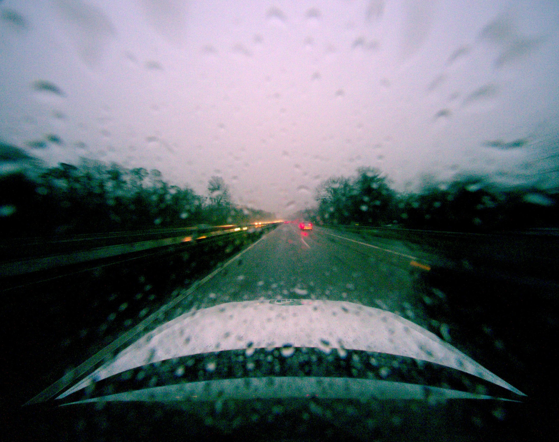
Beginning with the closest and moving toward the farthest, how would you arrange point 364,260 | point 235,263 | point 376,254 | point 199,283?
point 199,283
point 235,263
point 364,260
point 376,254

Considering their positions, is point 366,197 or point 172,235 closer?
point 172,235

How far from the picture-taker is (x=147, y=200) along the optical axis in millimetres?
54184

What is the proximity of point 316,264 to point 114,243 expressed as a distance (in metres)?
5.55

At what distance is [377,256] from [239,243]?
829 cm

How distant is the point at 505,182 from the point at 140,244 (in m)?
26.9

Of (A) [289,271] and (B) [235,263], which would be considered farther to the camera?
(B) [235,263]

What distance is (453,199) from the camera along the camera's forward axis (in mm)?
20348

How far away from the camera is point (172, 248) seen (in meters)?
6.18

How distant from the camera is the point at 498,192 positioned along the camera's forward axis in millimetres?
18136

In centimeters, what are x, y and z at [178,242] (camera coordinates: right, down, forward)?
(-332, 71, 664)

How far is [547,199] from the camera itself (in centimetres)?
1370

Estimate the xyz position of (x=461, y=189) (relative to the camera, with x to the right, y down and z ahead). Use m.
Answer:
(17.57, -2.97, 20.65)

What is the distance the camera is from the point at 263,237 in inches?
770

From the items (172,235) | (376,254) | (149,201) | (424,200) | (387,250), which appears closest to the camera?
(172,235)

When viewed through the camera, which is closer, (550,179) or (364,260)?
(364,260)

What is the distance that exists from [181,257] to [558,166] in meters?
21.1

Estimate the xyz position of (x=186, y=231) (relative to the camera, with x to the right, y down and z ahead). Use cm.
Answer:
(-353, 42, 763)

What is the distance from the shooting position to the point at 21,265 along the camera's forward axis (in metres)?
3.01

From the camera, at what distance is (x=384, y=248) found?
11386 millimetres

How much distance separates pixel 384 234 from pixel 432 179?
36.0 feet

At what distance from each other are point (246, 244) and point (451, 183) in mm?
21923

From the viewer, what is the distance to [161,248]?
7069 millimetres
